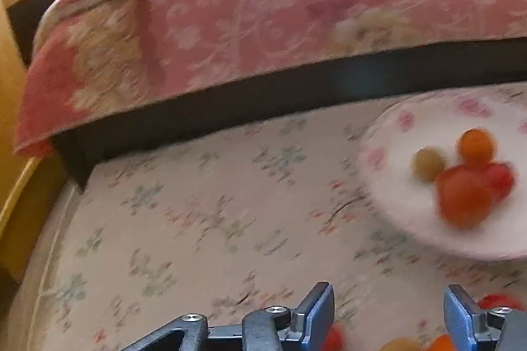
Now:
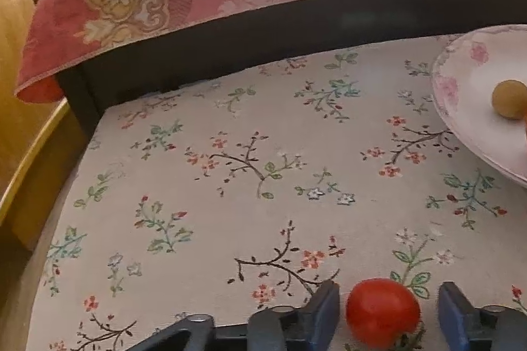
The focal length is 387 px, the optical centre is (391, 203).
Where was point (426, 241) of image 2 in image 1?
[354, 285]
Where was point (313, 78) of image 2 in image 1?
[268, 145]
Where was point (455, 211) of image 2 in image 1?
[377, 261]
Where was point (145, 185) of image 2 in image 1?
[136, 238]
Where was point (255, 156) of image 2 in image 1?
[223, 216]
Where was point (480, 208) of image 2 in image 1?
[397, 258]
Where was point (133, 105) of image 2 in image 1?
[118, 164]
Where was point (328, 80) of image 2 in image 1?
[280, 147]
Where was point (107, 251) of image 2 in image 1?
[109, 294]
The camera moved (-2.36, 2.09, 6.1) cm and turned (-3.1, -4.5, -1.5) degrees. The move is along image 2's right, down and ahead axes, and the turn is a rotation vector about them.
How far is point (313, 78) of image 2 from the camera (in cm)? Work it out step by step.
In image 1: (268, 145)
Lens distortion: too large to triangulate
Depth: about 28.5 cm
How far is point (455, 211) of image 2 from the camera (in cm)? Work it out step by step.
In image 1: (377, 261)
Lens distortion: small
Corrected for the turn = (377, 261) rotated by (3.1, 4.5, 1.5) degrees = (406, 240)
Shift in x = 406 - 455 = -49 px
Pixels from centre = 406 - 391 = 15 px
Depth = (focal length * move right - pixels from centre * move ahead) / shift = (387 * (-2.36) - 15 * 6.1) / (-49) = (-913.32 - 91.5) / (-49) = -1004.82 / (-49) = 20.5 cm
